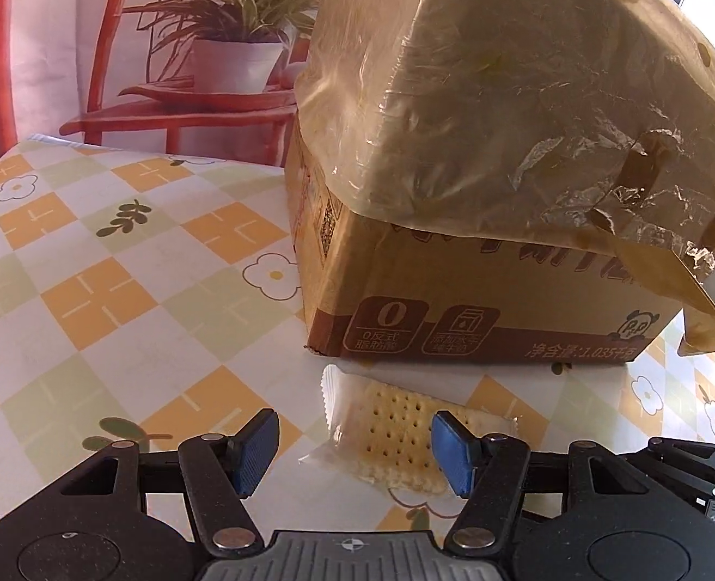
The spot at pixel (66,397) has a depth from the camera of 15.5 centimetres.
From the viewpoint of this photo, the spot at pixel (310,295) is 21.8 centimetres away.
Of the two, the spot at pixel (480,49) and the spot at pixel (688,266), the one nearest the camera is the spot at pixel (480,49).
As the crow flies, the spot at pixel (183,44) to the spot at pixel (124,140) is 15.7 centimetres.
Looking through the camera, the spot at pixel (124,140) is about 47.6 centimetres away.
The depth of the spot at pixel (279,80) is 56.1 centimetres.
From the lens, the spot at pixel (183,44) is about 43.0 centimetres away.
The real-world distance between the spot at pixel (310,295) and the spot at pixel (688,266) is approximately 24.9 centimetres.
